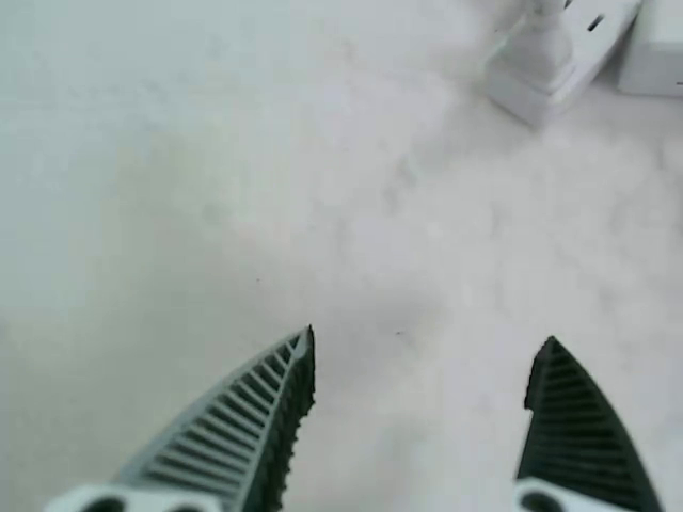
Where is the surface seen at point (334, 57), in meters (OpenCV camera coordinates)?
(-0.003, -0.082, 0.199)

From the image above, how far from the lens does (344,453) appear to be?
0.17 meters

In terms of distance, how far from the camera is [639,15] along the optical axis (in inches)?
5.98

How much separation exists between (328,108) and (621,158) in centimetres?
10.8

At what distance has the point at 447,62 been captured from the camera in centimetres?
18.7

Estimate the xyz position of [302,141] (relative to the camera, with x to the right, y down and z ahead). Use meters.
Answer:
(-0.016, -0.046, 0.195)

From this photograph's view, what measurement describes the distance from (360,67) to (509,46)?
0.211 feet

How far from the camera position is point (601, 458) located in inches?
3.22

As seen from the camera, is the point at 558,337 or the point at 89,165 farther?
the point at 89,165

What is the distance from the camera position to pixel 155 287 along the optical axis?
0.20m

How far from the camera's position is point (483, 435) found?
0.16m

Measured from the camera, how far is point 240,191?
0.645ft

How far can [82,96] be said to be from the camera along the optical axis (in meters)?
0.23

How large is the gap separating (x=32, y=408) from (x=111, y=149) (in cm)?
11.4

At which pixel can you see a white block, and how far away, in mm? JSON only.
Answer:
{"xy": [539, 64], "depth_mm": 147}

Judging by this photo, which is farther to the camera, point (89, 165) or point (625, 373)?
point (89, 165)

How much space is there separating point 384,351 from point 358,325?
0.043 feet

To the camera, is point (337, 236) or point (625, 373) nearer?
point (625, 373)
